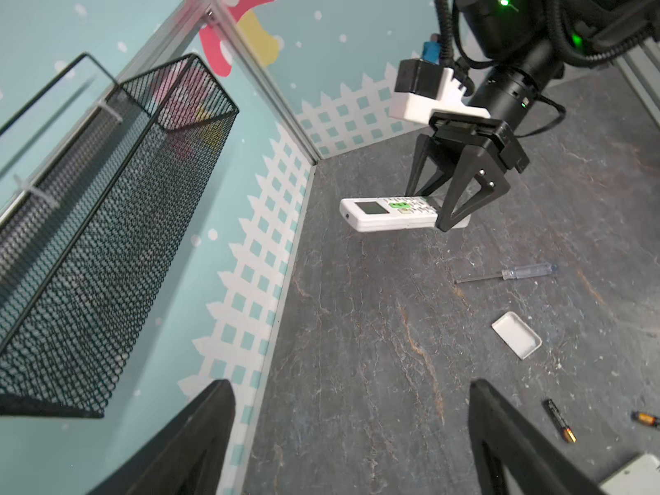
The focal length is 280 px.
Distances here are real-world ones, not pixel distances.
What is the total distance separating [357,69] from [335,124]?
162 millimetres

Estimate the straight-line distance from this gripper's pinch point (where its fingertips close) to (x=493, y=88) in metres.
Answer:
0.304

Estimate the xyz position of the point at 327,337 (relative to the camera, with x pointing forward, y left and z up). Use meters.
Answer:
(0.543, 0.002, -0.162)

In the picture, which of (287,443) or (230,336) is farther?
(230,336)

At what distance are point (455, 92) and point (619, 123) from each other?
1.462 feet

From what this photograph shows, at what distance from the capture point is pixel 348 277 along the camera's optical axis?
0.584 metres

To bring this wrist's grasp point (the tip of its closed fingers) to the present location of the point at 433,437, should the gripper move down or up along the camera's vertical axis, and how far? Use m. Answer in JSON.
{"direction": "down", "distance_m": 0.200}

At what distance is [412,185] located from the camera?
12.68 inches

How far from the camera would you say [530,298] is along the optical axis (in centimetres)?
39.8

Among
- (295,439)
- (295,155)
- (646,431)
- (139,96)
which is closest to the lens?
(646,431)

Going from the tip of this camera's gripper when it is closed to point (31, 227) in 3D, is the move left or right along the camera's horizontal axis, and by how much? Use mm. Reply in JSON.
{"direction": "left", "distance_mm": 326}

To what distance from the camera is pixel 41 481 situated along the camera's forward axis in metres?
0.336

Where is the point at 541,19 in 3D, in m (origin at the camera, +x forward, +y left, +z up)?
(0.218, -0.180, 0.181)

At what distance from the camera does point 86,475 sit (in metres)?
0.367

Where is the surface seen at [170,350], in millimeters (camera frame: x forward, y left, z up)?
(463, 253, -153)

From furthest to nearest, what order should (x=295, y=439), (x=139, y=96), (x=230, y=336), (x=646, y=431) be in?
(x=230, y=336) > (x=295, y=439) > (x=139, y=96) > (x=646, y=431)

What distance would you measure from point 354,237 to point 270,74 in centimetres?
44.2

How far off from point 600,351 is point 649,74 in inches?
19.60

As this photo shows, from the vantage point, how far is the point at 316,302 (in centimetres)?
59.7

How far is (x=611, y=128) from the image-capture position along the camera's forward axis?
44.9 cm

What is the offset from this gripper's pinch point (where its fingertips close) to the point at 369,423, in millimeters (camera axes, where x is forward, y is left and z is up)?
(340, -58, -208)

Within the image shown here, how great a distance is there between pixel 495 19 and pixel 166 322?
0.554 meters

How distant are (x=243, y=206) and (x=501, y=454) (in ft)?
2.033

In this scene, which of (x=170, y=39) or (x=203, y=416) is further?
(x=170, y=39)

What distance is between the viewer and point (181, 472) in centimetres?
7.3

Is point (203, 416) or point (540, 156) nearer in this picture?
point (203, 416)

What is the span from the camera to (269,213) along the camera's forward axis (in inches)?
27.45
